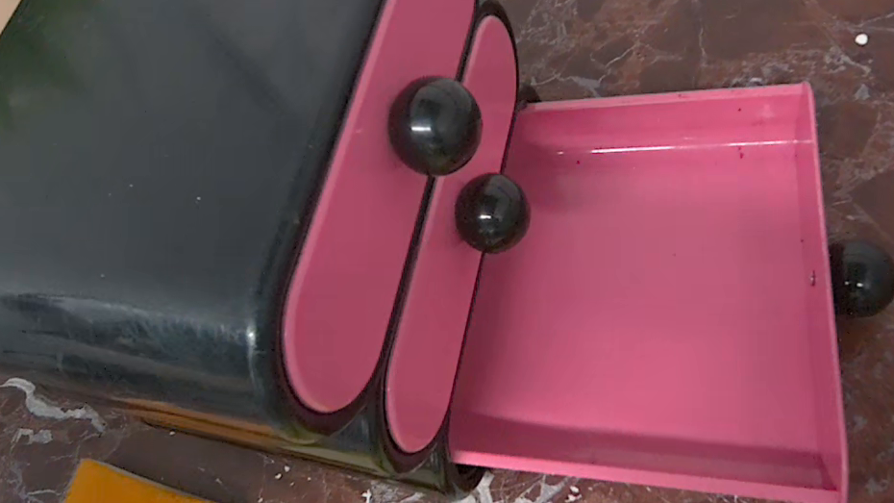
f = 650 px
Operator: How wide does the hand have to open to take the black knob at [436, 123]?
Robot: The black knob at [436, 123]: about 29 mm.
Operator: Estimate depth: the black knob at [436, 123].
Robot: Somewhere near 204 mm.
